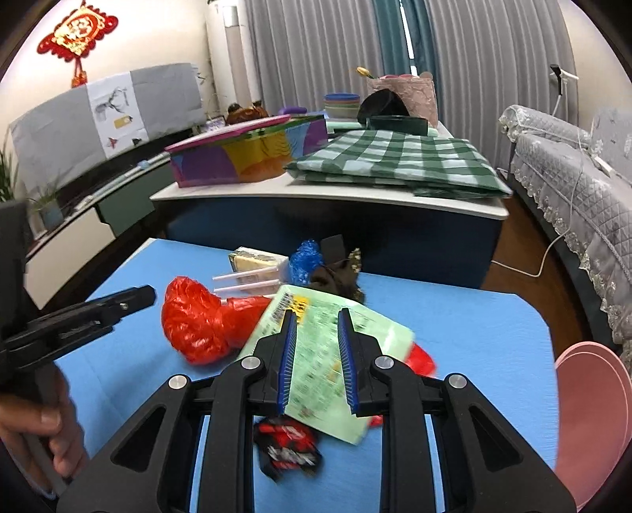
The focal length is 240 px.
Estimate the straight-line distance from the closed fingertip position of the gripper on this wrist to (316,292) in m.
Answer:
0.062

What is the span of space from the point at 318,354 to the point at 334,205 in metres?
0.159

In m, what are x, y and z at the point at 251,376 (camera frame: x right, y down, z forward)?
(-0.021, 0.038, 0.070)

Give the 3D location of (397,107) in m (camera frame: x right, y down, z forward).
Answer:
(0.211, -0.390, 0.510)

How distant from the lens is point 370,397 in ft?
0.210

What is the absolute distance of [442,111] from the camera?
1.441 metres

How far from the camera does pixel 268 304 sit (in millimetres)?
207

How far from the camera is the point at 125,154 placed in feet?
3.229

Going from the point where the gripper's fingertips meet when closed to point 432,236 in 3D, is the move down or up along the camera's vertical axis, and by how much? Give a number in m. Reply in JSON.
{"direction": "up", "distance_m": 0.060}

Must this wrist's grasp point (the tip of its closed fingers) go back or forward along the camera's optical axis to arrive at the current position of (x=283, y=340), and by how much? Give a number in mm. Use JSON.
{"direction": "back", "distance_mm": 36}

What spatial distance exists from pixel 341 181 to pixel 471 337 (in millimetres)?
217

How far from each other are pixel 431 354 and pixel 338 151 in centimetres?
28.3

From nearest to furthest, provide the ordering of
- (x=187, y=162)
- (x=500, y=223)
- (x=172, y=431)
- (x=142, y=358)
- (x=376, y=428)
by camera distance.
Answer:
(x=172, y=431)
(x=376, y=428)
(x=500, y=223)
(x=142, y=358)
(x=187, y=162)

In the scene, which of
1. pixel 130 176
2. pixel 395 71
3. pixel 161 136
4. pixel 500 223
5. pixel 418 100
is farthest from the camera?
pixel 395 71

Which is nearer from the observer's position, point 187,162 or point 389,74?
point 187,162

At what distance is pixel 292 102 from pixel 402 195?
7.015 feet

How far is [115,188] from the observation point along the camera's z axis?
2.946ft

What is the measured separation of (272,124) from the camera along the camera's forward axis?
0.335 metres

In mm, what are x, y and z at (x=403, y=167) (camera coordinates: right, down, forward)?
(97, -101, 241)

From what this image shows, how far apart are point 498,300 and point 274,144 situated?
352 millimetres

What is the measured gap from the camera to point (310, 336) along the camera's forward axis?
16.9 cm

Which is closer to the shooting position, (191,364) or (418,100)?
(191,364)

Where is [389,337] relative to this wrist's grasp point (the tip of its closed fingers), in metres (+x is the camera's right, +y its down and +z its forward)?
(0.053, 0.021, 0.037)

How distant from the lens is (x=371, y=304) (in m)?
0.252

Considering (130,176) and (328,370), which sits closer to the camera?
(328,370)

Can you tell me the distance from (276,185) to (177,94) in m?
1.593

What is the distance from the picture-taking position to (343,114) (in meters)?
0.654
